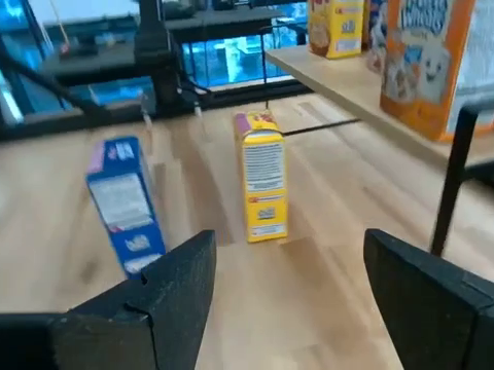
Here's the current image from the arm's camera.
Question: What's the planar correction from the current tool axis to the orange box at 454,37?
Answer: Right 3.7in, then up 2.7in

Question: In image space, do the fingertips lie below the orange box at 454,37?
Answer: Yes

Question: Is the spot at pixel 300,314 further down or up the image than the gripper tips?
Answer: Down

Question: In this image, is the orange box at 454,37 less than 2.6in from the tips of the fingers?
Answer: No

